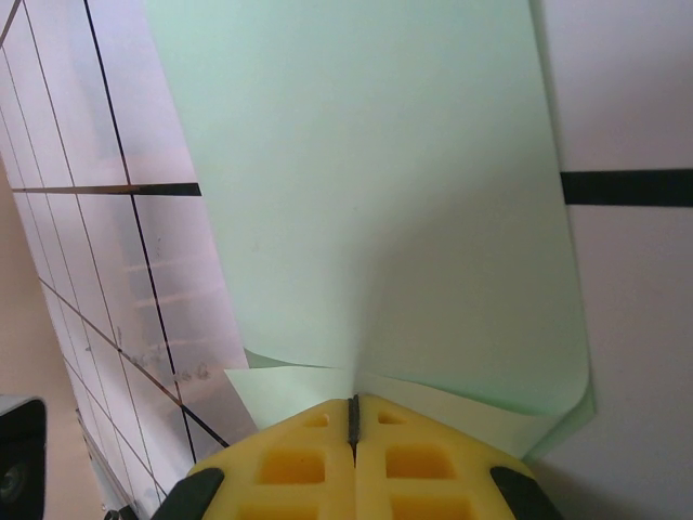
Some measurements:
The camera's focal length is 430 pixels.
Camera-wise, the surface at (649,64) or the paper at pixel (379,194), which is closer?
the surface at (649,64)
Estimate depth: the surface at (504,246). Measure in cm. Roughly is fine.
6 centimeters
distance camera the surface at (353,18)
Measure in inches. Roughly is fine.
3 inches
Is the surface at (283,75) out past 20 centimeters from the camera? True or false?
false
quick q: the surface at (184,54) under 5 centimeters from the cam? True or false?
false
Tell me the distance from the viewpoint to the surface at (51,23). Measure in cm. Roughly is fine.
19 centimeters
